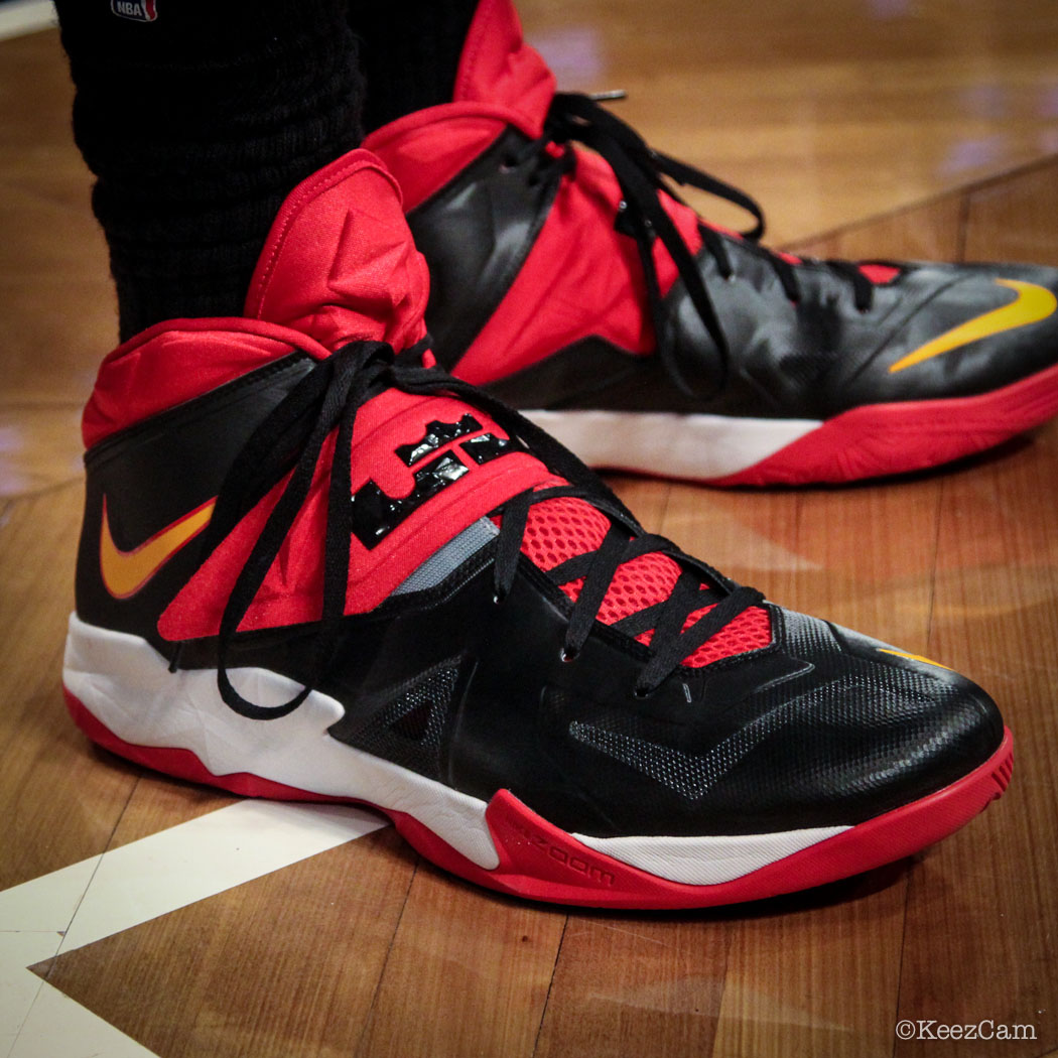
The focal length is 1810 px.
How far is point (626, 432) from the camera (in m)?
0.786
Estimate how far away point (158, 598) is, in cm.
62.1
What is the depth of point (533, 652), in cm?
59.0
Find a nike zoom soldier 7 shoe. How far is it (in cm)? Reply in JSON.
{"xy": [470, 615], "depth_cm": 59.2}
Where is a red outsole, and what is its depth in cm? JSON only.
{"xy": [606, 875], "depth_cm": 58.8}
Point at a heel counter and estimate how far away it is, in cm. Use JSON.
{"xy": [164, 499], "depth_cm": 61.0}
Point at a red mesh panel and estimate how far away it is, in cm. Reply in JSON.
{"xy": [630, 577], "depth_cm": 60.7}
